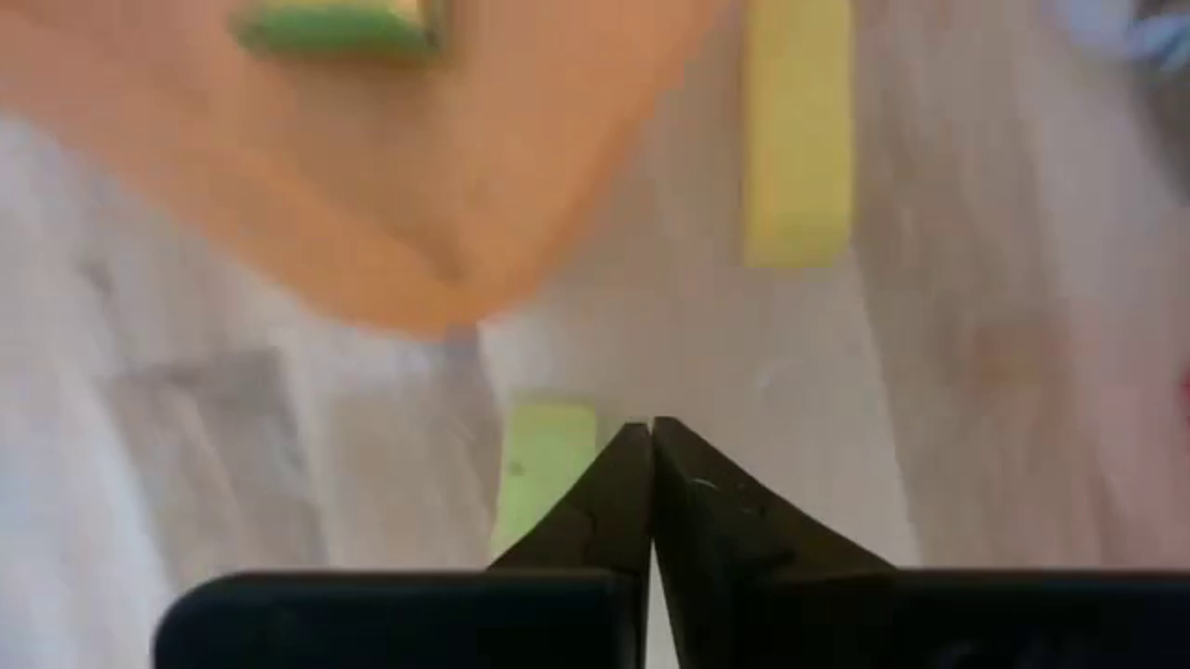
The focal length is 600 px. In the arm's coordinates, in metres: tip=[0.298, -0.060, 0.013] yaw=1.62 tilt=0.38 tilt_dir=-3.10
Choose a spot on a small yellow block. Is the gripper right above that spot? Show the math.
Small yellow block: at (543, 472)
Spot straight below the gripper: (645, 431)
Error right in the image ≈ -0.022 m
Error up in the image ≈ -0.008 m
Image right, in the arm's axes = (cos(yaw), sin(yaw)) = (cos(1.62), sin(1.62)) = (-0.049, 0.999)
Image up, in the arm's axes = (-sin(yaw), cos(yaw)) = (-0.999, -0.049)
Move = error right * image right + error up * image up = -0.022 * (-0.049, 0.999) + (-0.008) * (-0.999, -0.049) = (0.009, -0.022) m
Target = tip + move = (0.298, -0.060) + (0.009, -0.022) = (0.307, -0.082) m
Distance to move = sqrt(0.009^2 + (-0.022)^2) = 0.024 m
Lined up (within 0.02 m)? 0.024 >= 0.02, so no
